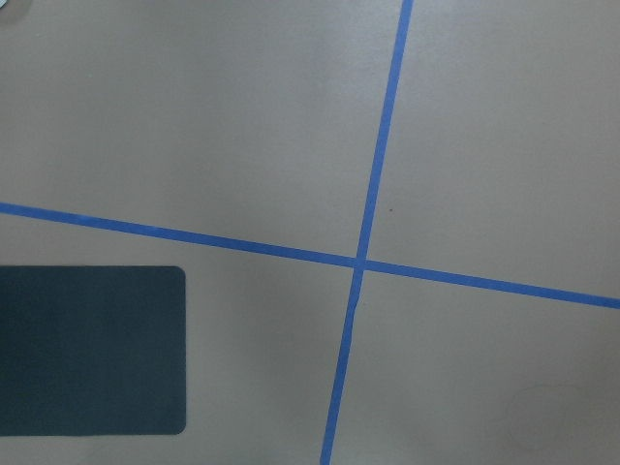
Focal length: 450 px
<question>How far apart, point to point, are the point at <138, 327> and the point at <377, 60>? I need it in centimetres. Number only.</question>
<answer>34.6</answer>
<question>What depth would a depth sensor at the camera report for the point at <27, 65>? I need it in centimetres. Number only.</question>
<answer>41.5</answer>
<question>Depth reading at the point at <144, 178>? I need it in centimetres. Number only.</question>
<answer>42.6</answer>
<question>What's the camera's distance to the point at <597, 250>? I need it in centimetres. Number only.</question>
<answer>44.9</answer>
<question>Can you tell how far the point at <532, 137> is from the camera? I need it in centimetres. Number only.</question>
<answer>44.0</answer>
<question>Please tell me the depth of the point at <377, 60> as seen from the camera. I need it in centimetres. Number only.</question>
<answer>42.9</answer>
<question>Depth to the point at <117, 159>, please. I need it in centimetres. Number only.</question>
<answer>42.4</answer>
